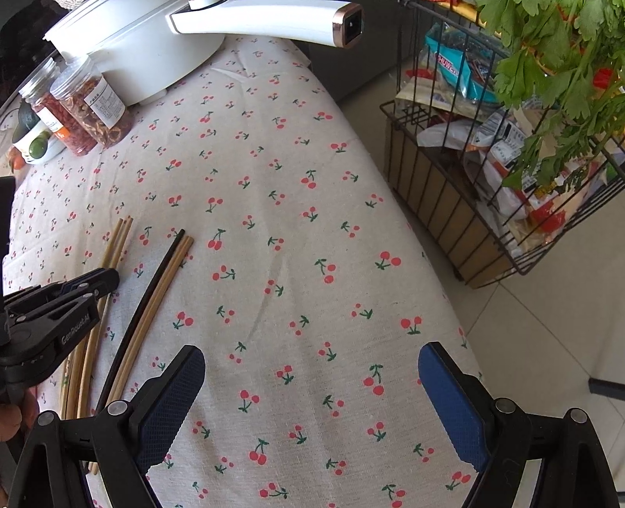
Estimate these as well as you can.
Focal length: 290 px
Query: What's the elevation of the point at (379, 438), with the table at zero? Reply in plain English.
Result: Relative to the table, the height of the point at (379, 438) is 0.0 cm.
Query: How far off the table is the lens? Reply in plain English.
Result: The camera is 18.2 cm above the table.
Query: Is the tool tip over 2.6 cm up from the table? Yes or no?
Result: Yes.
